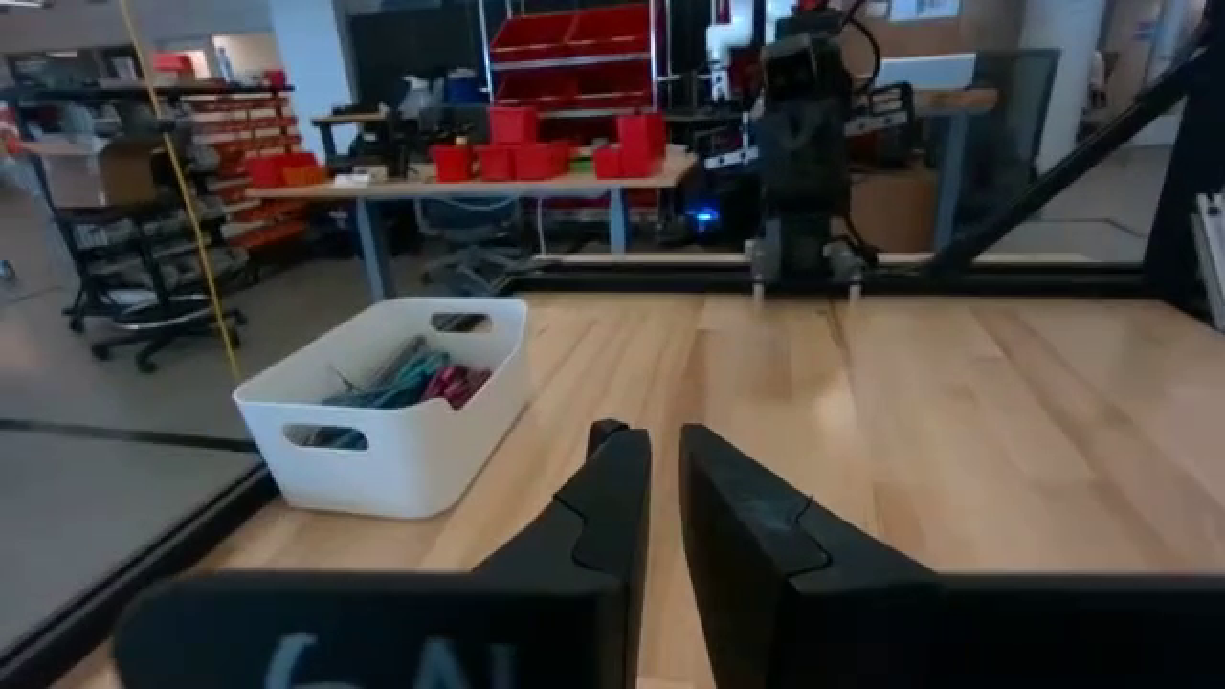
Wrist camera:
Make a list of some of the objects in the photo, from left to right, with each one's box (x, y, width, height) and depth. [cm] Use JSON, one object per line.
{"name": "cardboard box", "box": [23, 136, 142, 73], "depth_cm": 276.9}
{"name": "wooden workbench", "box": [201, 295, 1024, 394], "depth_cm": 44.3}
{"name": "white plastic basket", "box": [234, 299, 294, 220], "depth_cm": 37.2}
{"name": "red plastic bin", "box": [245, 155, 38, 33], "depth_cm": 258.5}
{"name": "wooden workbench", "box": [247, 147, 450, 153], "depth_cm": 281.3}
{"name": "red plastic bin", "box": [431, 145, 42, 39], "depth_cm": 232.0}
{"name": "red plastic bin", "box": [477, 145, 38, 37], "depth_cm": 225.1}
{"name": "metal storage rack", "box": [477, 0, 195, 119], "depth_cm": 336.6}
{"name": "red plastic bin", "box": [488, 107, 52, 38], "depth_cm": 220.6}
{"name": "red plastic bin", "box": [490, 11, 86, 52], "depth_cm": 354.3}
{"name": "red plastic bin", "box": [496, 71, 82, 38], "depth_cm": 360.2}
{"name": "red plastic bin", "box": [515, 144, 50, 36], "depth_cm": 222.1}
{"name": "red plastic bin", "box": [565, 4, 86, 52], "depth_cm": 340.2}
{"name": "red plastic bin", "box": [570, 63, 83, 46], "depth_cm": 348.7}
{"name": "red plastic bin", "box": [593, 145, 29, 35], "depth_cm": 214.3}
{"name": "red plastic bin", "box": [618, 113, 48, 46], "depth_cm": 208.8}
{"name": "cardboard box", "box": [852, 167, 86, 86], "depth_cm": 217.5}

